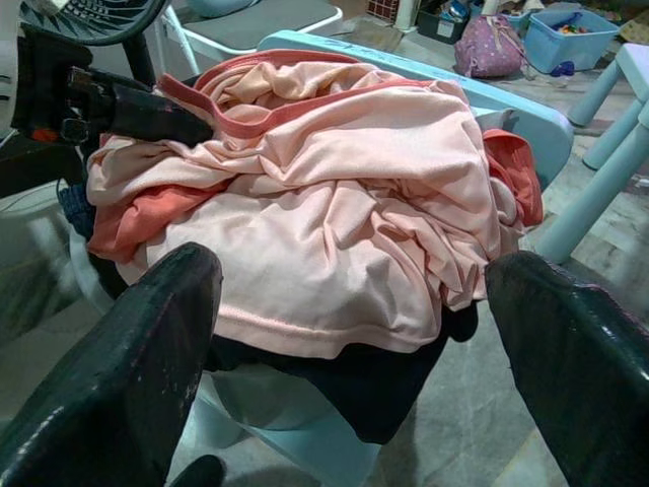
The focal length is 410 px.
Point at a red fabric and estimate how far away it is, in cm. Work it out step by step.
Location: (510, 156)
Edge pixels: (504, 131), (524, 224)
Size in pixels = √((524 - 504)² + (224 - 131)²) = 95 px
Physical size ≈ 8.3 cm
Depth = focal length × physical size / size in pixels = 410 × 8.3 / 95 = 35.8 cm
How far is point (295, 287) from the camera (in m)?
0.227
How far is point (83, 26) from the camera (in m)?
0.595
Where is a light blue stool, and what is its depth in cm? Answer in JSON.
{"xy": [621, 149], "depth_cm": 84.3}
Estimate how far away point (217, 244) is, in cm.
24.9
